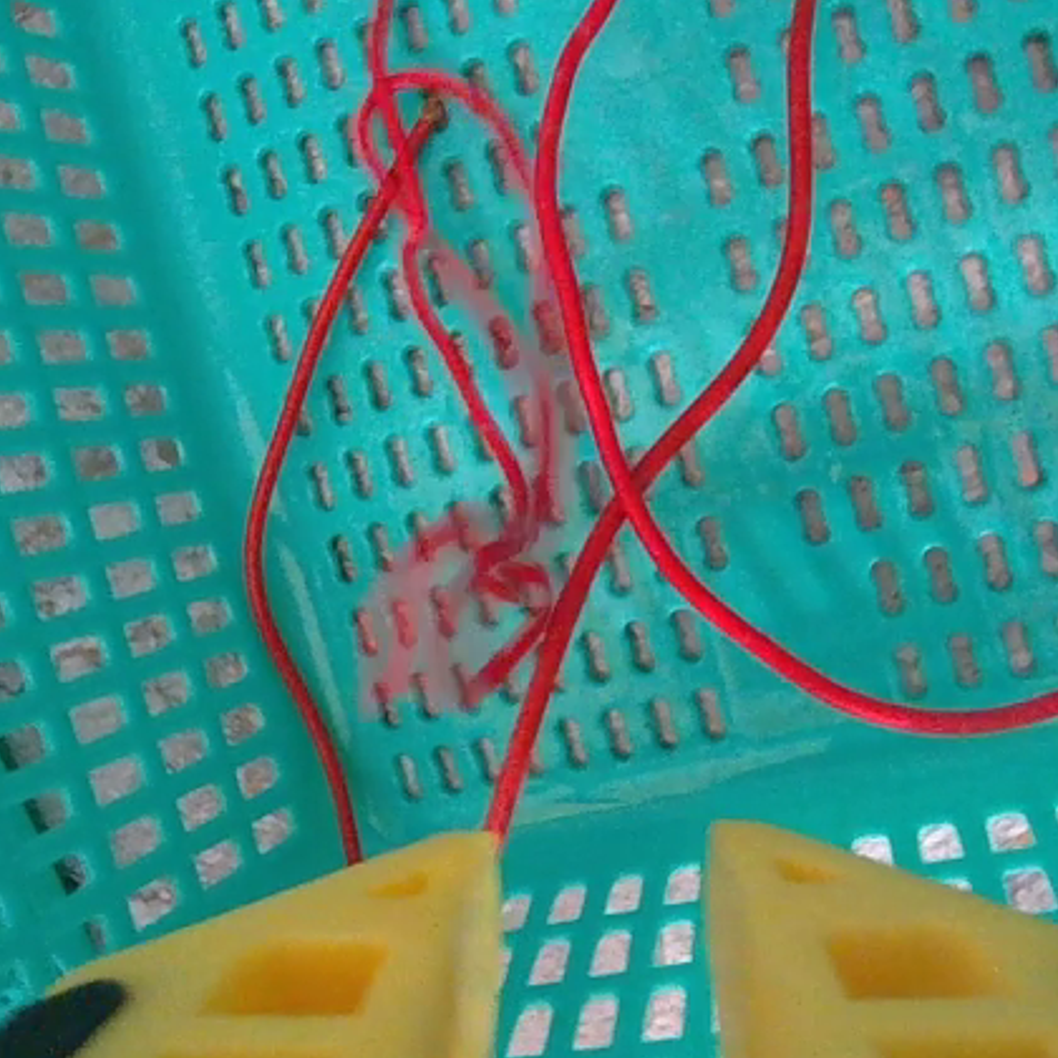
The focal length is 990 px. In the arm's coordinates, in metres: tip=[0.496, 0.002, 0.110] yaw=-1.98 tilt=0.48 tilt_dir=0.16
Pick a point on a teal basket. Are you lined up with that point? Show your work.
Teal basket: at (76, 187)
Spot straight below the gripper: (732, 675)
Error right in the image ≈ -0.115 m
Error up in the image ≈ 0.092 m
Image right, in the arm's axes = (cos(yaw), sin(yaw)) = (cos(-1.98), sin(-1.98)) = (-0.398, -0.917)
Image up, in the arm's axes = (-sin(yaw), cos(yaw)) = (0.917, -0.398)
Move = error right × image right + error up × image up = -0.115 × (-0.398, -0.917) + 0.092 × (0.917, -0.398) = (0.130, 0.069) m
Target = tip + move = (0.496, 0.002) + (0.130, 0.069) = (0.626, 0.071) m
Length of the move = √(0.130² + 0.069²) = 0.147 m
Lined up (within 0.02 m)? 0.147 ≥ 0.02, so no
